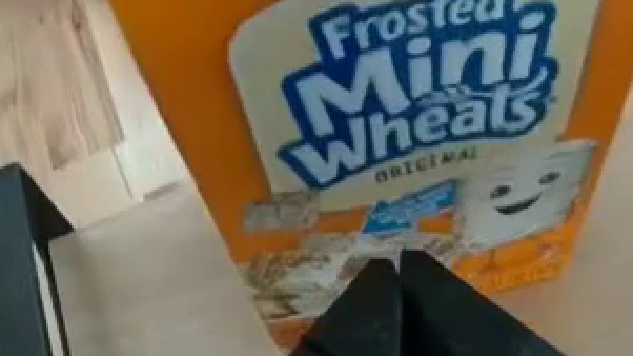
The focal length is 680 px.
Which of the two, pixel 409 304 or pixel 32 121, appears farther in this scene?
pixel 32 121

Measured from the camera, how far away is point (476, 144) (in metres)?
0.11

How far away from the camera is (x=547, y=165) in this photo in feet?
0.38

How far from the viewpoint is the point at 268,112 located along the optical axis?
0.09m

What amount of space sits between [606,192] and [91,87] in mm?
329

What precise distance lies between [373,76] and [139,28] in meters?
0.03

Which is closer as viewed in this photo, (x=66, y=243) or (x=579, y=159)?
(x=579, y=159)

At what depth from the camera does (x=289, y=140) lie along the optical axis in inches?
3.76

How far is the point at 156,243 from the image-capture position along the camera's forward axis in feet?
0.59

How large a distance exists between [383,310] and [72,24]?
42.4 centimetres

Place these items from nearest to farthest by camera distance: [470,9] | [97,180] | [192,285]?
[470,9] → [192,285] → [97,180]

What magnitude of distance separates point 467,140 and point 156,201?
10.9cm

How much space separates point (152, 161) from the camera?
38.2 cm

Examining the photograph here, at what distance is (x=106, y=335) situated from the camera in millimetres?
169

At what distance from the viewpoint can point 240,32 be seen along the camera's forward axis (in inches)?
3.10

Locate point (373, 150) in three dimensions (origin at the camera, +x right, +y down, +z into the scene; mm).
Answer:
(8, -4, 101)

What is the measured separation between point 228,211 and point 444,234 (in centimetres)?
4.3

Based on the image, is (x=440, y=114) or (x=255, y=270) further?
(x=255, y=270)

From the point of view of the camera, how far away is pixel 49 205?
17.7 cm

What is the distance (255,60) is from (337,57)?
0.01 meters

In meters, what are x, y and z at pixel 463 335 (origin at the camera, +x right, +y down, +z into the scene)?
(0.016, 0.017, 0.075)

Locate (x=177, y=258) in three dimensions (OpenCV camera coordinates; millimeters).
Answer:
(-36, 21, 178)

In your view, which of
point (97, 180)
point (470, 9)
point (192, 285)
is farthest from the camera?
point (97, 180)
